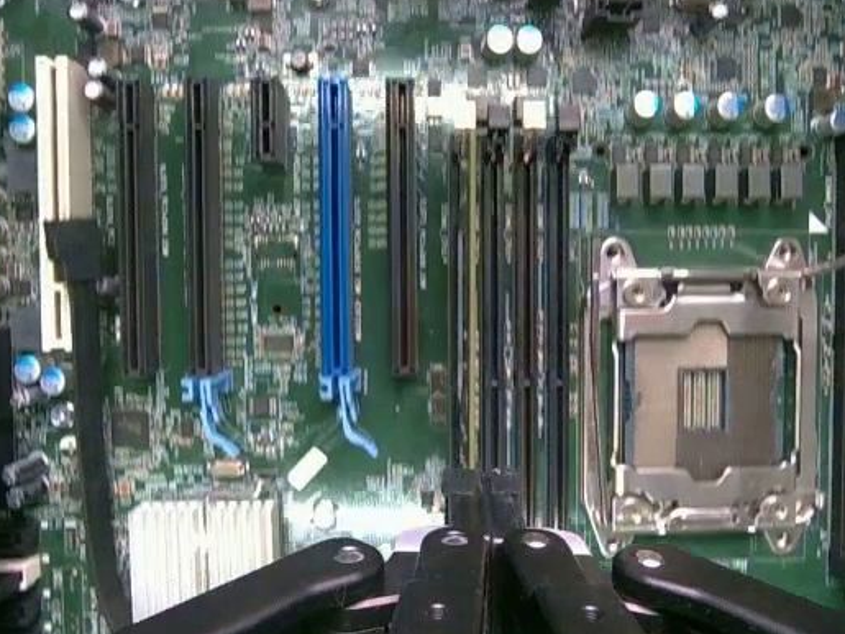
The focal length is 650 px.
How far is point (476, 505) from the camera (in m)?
0.134
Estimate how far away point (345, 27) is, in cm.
20.2
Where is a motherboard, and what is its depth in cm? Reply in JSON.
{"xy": [470, 202], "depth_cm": 20.1}
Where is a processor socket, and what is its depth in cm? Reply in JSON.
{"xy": [707, 445], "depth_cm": 20.5}
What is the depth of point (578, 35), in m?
0.204
